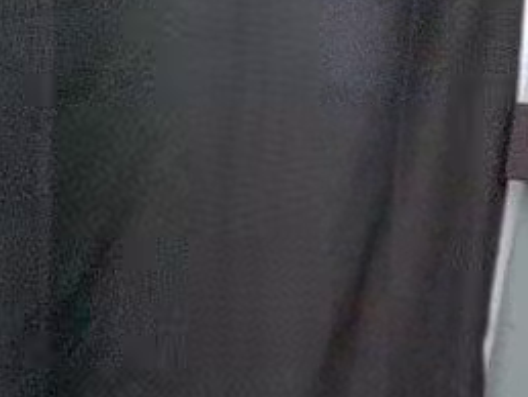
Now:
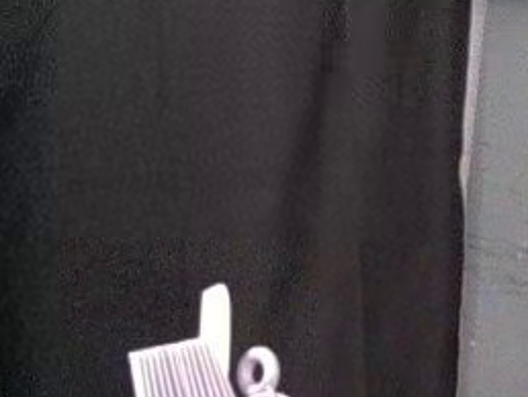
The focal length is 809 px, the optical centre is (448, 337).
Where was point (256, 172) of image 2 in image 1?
[300, 341]
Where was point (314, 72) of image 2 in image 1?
[360, 255]
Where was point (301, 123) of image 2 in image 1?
[345, 299]
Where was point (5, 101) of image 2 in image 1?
[87, 277]
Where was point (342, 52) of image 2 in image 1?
[387, 239]
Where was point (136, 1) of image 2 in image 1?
[212, 193]
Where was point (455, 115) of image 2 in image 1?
[483, 298]
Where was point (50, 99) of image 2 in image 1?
[126, 275]
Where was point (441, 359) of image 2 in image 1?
out of view
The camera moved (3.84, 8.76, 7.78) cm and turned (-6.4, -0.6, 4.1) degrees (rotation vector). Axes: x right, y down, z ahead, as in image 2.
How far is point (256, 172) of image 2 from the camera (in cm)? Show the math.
Same point in image 1: (300, 341)
Lens distortion: small
Corrected for the turn = (300, 341) rotated by (6.4, 0.6, -4.1) degrees = (305, 261)
Parallax in y = 261 - 172 = 89 px
Pixels from centre = 261 - 337 = -76 px
Depth = (focal length * move down - pixels from centre * move ahead) / parallax = (809 * 8.76 - (-76) * 7.78) / 89 = (7086.84 - (-591.28)) / 89 = 7678.12 / 89 = 86.3 cm
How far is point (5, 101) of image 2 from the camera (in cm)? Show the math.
Same point in image 1: (87, 277)
Lens distortion: too large to triangulate
Depth by eye ~ 70.8 cm
